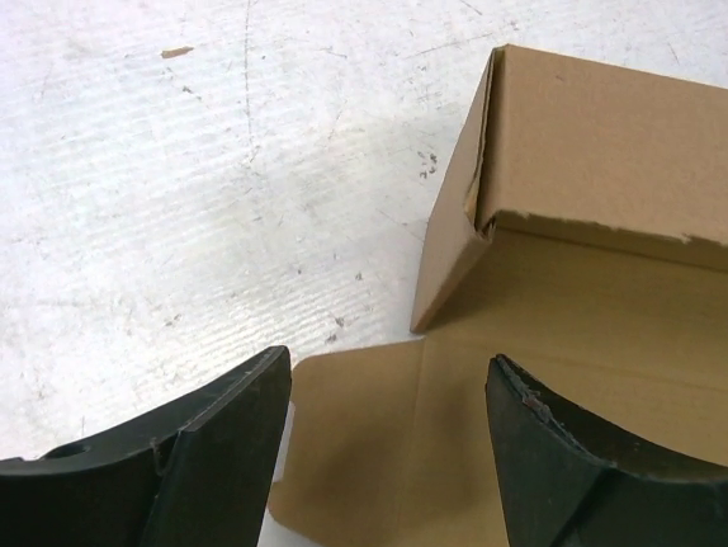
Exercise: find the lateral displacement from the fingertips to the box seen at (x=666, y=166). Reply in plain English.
That's 0.06 meters to the right.
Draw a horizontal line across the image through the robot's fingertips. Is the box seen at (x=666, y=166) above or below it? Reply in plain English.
The box seen at (x=666, y=166) appears above the robot's fingertips in the image.
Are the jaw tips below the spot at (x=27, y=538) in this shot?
No.
